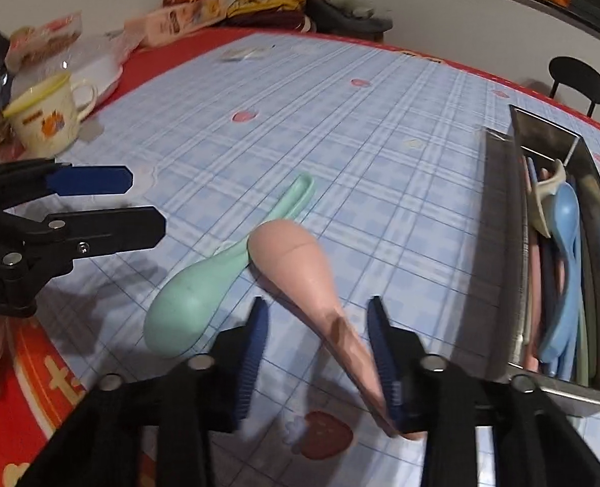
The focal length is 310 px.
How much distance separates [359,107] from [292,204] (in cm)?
16.6

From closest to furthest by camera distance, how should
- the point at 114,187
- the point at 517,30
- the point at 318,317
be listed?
the point at 318,317 < the point at 114,187 < the point at 517,30

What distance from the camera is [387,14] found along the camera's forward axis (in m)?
0.810

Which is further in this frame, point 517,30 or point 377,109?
point 517,30

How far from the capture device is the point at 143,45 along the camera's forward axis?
562mm

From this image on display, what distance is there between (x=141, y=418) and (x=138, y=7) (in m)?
0.915

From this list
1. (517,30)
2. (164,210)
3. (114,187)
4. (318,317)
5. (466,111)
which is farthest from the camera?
(517,30)

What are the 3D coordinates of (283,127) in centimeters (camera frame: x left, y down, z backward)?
(1.6, -11.0, -28.3)

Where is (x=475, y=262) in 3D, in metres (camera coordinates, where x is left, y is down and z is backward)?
(-0.113, 0.014, -0.178)

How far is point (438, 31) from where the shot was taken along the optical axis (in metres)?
0.912

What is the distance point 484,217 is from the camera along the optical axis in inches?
7.98

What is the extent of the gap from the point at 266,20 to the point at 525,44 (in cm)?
94.7

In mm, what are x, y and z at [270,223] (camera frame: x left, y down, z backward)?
(17, -11, -179)

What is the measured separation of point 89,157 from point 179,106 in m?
0.126

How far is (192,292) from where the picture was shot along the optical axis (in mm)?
155

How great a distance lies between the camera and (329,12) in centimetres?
79.3

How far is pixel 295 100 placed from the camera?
321mm

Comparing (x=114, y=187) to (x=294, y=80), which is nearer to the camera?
(x=114, y=187)

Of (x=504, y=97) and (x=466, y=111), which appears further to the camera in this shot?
(x=504, y=97)

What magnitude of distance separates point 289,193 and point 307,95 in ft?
0.565

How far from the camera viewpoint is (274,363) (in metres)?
0.147

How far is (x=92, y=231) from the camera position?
10.1 cm

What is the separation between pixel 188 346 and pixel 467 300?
15.7 cm
